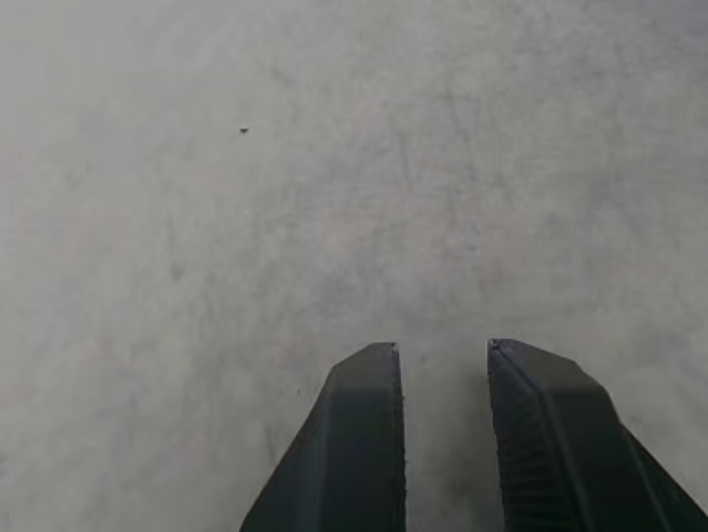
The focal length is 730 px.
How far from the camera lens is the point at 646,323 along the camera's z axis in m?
0.107

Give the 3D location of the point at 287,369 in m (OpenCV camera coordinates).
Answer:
(-0.011, 0.018, 0.124)

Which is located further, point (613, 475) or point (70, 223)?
point (70, 223)

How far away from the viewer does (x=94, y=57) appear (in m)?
0.203

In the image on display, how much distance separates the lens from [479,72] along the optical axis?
14.9 centimetres

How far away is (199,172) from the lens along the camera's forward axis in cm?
16.1

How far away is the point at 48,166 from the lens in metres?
0.182

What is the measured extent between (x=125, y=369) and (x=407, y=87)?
80mm

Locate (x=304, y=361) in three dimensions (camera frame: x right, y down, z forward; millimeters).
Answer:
(-8, 16, 123)

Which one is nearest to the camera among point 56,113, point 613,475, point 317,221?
point 613,475

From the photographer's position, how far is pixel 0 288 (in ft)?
0.530

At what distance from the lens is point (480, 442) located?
0.105 metres

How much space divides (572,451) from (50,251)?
0.131 metres

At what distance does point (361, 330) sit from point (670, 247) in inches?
2.02

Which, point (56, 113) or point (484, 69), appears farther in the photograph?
point (56, 113)

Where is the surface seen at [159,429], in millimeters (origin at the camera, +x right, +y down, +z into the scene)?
(-34, 29, 125)

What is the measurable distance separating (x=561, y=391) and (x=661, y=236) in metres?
0.047

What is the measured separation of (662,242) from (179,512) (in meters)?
0.088

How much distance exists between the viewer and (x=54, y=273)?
15.8 cm

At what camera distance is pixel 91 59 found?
20.4 cm

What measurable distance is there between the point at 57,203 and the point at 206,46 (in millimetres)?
54

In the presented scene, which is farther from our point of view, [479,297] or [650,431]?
[479,297]

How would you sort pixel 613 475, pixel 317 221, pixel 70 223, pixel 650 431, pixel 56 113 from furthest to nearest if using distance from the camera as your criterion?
pixel 56 113 > pixel 70 223 > pixel 317 221 > pixel 650 431 > pixel 613 475
